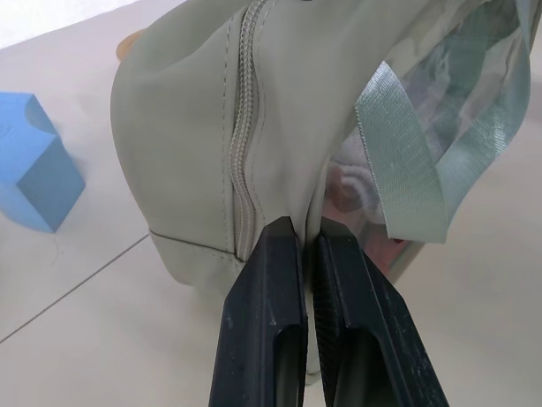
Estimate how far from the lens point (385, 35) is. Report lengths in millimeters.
Point (385, 35) sits about 84 millimeters away.

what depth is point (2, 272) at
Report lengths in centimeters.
Point (2, 272) sits about 21.7 centimeters away.

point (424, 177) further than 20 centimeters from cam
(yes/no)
No.

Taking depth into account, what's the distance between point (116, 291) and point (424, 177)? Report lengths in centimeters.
That's roughly 18.5 centimeters.

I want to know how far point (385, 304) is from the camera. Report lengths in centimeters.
Maybe 6.5 centimeters.

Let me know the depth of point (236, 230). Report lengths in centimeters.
12.1 centimeters.

